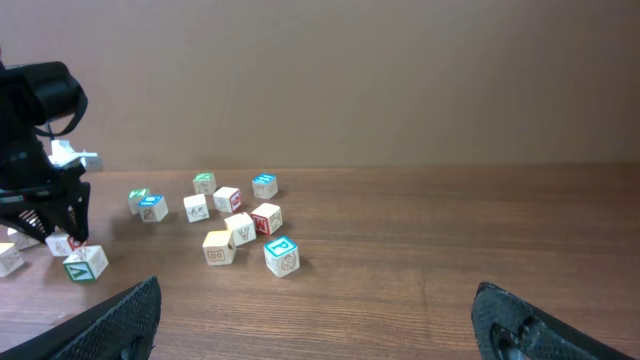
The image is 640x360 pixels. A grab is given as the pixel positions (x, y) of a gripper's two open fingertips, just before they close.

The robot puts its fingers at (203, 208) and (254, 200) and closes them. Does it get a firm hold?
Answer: No

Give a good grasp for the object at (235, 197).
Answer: [[209, 201], [250, 208]]

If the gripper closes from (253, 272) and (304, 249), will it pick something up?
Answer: Yes

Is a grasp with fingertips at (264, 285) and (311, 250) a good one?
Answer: Yes

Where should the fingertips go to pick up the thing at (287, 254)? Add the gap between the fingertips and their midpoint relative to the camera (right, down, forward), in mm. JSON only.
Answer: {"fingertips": [[263, 273], [299, 252]], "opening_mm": 52, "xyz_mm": [-41, 98, 381]}

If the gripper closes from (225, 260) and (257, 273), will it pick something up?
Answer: No

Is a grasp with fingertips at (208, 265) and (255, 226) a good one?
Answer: No

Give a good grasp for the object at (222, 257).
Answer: [[221, 228], [235, 266]]

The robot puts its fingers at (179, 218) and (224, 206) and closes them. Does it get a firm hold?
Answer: No

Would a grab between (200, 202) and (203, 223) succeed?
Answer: Yes

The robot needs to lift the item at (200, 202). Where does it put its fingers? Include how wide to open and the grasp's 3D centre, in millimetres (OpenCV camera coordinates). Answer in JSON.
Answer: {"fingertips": [[182, 215], [213, 208]], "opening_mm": 46, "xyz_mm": [-184, 51, 502]}

